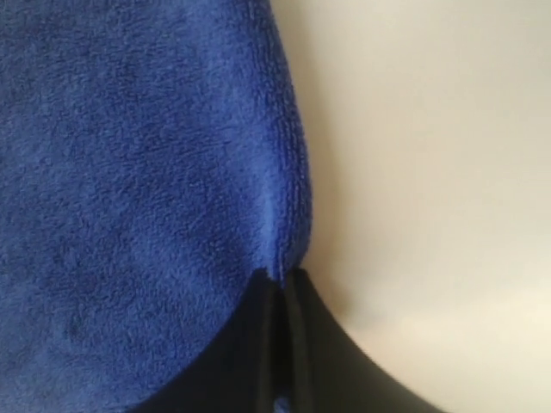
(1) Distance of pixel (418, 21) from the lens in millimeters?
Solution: 122 millimeters
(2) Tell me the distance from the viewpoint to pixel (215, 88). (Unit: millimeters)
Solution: 122 millimeters
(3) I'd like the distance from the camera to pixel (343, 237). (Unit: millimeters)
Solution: 130 millimeters
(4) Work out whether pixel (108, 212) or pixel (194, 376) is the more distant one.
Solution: Pixel (108, 212)
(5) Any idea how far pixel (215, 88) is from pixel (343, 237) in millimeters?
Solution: 59 millimeters
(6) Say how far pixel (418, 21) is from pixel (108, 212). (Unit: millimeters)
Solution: 108 millimeters
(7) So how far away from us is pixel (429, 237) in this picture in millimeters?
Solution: 127 millimeters
